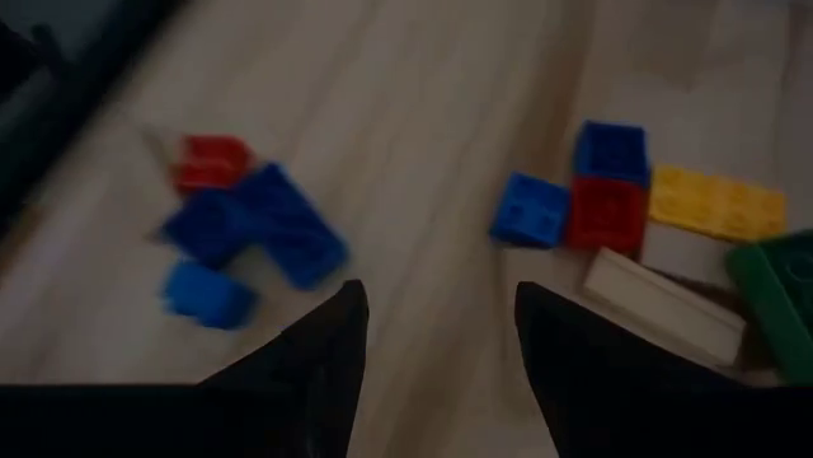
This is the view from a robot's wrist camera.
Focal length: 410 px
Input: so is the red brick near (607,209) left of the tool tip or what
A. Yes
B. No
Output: B
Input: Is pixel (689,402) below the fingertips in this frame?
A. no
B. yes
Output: B
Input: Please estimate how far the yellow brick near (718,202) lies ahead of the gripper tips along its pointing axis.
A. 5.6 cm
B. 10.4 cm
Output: B
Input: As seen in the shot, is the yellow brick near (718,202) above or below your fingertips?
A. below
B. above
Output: B
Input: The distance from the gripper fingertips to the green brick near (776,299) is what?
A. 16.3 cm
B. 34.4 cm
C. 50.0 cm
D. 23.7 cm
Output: A
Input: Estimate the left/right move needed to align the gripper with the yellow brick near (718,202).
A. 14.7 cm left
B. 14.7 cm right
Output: B
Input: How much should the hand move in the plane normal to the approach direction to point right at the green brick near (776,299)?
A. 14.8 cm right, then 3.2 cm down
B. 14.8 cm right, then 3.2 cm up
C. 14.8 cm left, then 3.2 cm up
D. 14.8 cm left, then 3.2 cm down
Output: A
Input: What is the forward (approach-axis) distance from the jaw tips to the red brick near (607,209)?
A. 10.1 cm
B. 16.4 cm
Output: A
